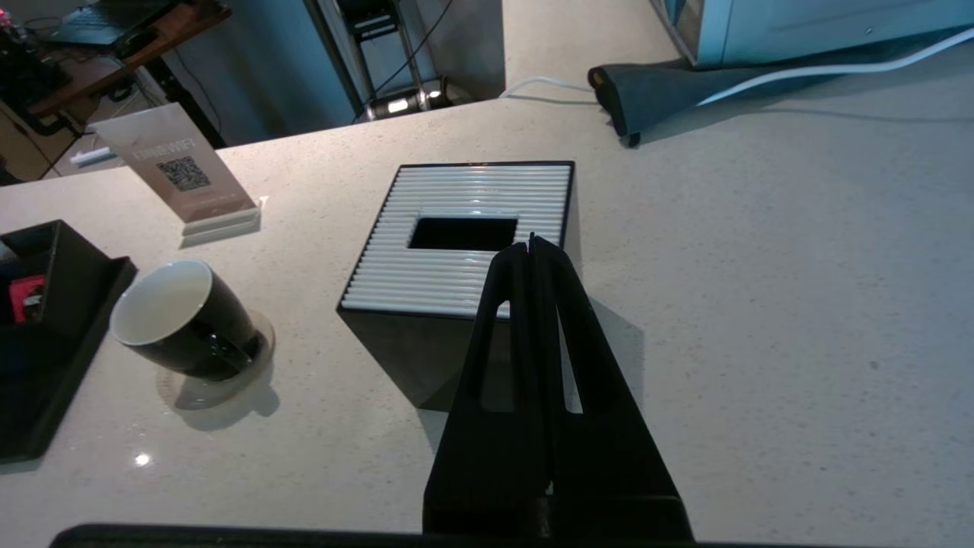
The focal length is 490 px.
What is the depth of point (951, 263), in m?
0.398
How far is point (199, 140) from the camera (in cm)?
53.3
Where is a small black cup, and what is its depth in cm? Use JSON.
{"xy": [180, 318], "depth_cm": 43.7}
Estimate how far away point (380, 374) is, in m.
0.440
